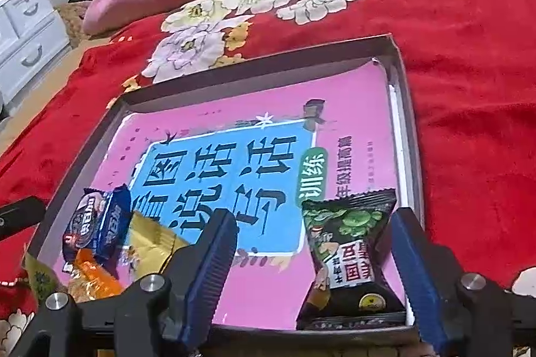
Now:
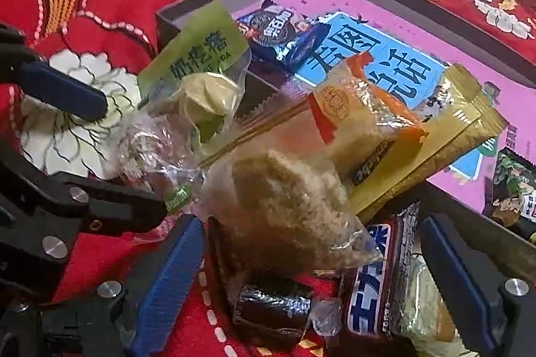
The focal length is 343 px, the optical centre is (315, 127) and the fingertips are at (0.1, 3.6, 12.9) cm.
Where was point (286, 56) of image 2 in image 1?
[97, 246]
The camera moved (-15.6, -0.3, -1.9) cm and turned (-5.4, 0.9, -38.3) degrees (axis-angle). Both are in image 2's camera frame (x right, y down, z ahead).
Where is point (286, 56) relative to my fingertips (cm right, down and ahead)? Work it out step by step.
In image 1: (97, 246)
Lens distortion: too large to triangulate
Depth ≈ 21.9 cm
Right of the camera = (x − centre x) × depth / focal length = (286 − 315) × 21.9 / 343 = -1.9 cm
Down from the camera = (y − centre y) × depth / focal length = (56 − 127) × 21.9 / 343 = -4.5 cm
Offset = (right, down, depth) − fingertips = (-1.9, -4.5, 21.9) − (0.1, 3.6, 12.9) = (-2.0, -8.1, 9.0) cm
Between the fingers? no
